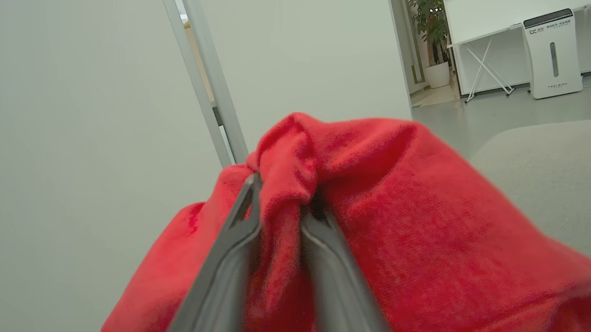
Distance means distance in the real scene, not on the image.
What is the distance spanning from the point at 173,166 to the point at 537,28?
342.2cm

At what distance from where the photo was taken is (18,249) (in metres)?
0.432

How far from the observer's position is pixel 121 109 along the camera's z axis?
21.79 inches

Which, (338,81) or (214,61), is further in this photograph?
(338,81)

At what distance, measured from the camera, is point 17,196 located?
0.434 metres

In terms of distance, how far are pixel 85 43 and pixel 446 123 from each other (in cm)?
321.8

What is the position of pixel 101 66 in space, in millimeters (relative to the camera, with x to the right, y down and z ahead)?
(-355, -184, 530)

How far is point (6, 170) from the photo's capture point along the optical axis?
42.5 centimetres

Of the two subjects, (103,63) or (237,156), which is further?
(237,156)

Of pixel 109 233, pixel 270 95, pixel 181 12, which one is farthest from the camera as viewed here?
pixel 270 95

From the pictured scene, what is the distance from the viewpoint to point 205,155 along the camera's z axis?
2.232ft

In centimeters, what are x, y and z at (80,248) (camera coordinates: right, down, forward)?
(-37.2, 14.5, 49.5)

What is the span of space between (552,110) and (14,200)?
3.326 meters

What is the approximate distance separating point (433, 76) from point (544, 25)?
1.830 metres

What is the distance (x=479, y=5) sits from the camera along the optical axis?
3.174 meters

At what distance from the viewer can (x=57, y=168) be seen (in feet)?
1.560

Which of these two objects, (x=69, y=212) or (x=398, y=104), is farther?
(x=398, y=104)

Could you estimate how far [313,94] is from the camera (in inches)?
36.86

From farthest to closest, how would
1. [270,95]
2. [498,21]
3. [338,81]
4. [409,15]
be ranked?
1. [409,15]
2. [498,21]
3. [338,81]
4. [270,95]

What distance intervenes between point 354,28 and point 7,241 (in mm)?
1116

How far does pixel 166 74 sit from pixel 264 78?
10.44 inches

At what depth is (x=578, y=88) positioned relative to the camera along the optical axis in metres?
2.794

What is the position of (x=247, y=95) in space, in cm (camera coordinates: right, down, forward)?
(-12.0, -17.8, 76.7)
